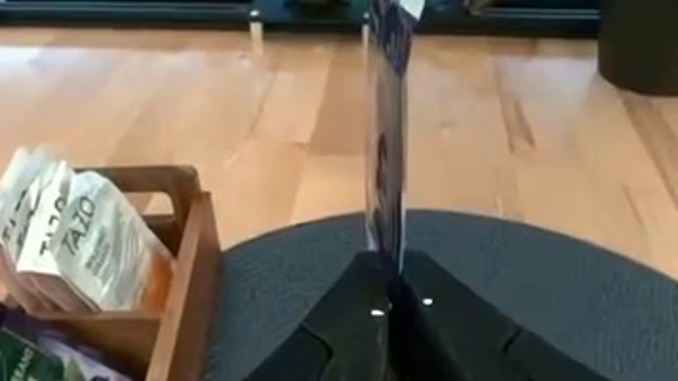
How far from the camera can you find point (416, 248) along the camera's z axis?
353mm

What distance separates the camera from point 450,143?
1.454ft

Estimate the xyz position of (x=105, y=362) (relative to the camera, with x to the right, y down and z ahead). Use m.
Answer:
(-0.091, 0.067, 0.241)

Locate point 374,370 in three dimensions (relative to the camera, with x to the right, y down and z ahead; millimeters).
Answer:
(4, 19, 66)

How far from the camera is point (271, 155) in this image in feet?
1.433

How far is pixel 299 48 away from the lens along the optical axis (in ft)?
1.872

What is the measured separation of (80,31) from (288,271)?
0.412 metres

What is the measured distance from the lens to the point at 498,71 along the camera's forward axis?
52.9cm

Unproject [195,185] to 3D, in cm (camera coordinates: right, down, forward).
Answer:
(-7.2, -0.3, 30.9)

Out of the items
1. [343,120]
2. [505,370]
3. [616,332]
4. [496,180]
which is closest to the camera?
[505,370]

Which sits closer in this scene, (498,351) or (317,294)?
(498,351)

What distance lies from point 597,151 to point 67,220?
13.61 inches

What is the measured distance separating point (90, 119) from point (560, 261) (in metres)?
0.358

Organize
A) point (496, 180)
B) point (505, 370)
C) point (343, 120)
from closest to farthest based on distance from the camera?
point (505, 370) < point (496, 180) < point (343, 120)

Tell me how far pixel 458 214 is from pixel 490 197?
1.31 inches

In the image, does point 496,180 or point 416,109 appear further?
point 416,109

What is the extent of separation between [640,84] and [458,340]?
18.99 inches

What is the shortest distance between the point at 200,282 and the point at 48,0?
0.504 metres

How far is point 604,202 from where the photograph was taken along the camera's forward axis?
38.7cm

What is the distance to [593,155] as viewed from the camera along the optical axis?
1.407ft

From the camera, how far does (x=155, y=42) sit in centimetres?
58.8

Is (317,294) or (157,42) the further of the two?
(157,42)

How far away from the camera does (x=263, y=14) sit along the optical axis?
22.93 inches
